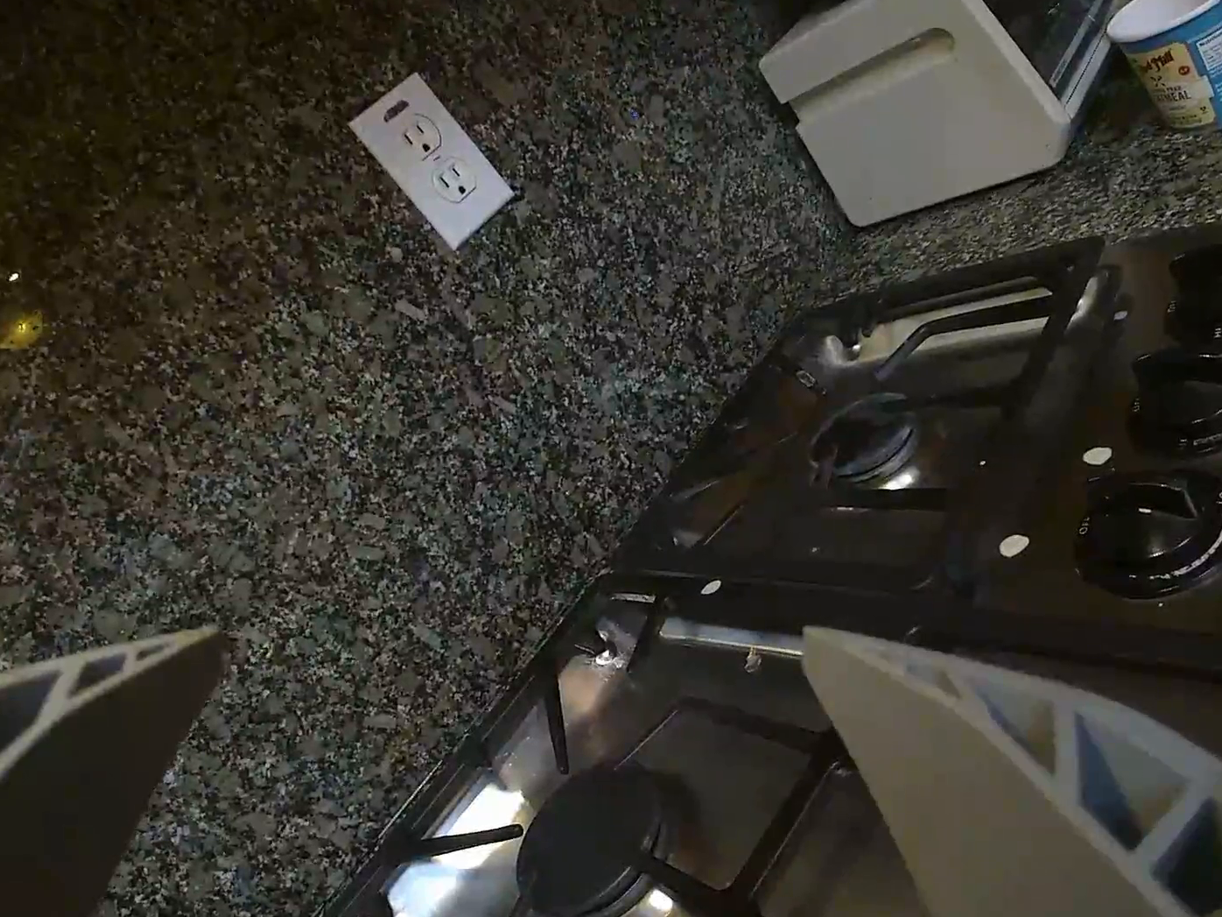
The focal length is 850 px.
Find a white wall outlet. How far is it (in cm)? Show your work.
Pixel: (406, 127)
Edge pixels: (381, 97), (482, 223)
Span in pixels = sqrt((482 - 381)^2 + (223 - 97)^2) = 161 px
Real span: about 11.2 cm
Depth = focal length * real span / span in pixels = 850 * 11.2 / 161 = 59.1 cm
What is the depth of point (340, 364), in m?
0.56
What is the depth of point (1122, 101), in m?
0.61
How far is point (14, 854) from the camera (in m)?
0.07
